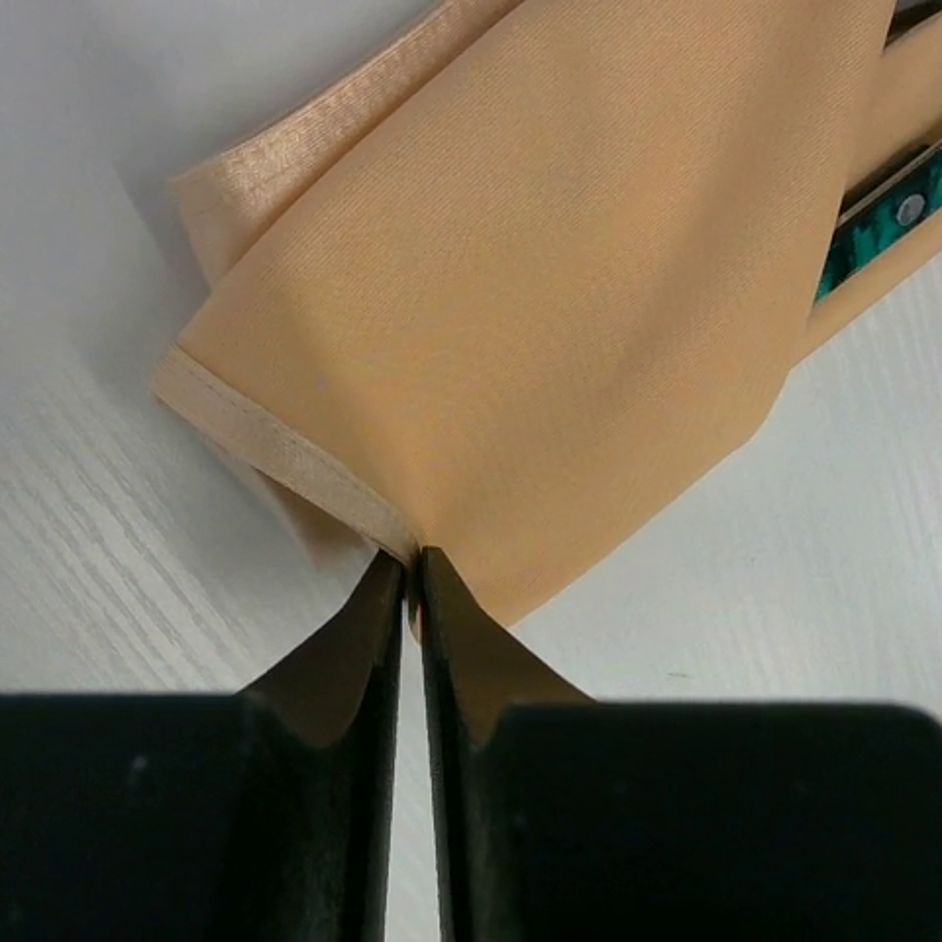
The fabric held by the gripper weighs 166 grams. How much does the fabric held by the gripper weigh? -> 166 grams
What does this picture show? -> It shows a gripper holding the edge of a tan-orange piece of fabric on a light-coloured surface.
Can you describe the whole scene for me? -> A dark two-fingered gripper is pinching the hemmed edge of a folded tan-orange cloth lying on a pale surface with a faint wood-grain texture. At the right edge, a green and black patterned object with a round metal rivet is partly covered by the cloth.
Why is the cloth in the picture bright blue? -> The cloth isn't blue; it is a tan-orange colour.
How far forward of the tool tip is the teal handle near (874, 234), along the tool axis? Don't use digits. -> two inches
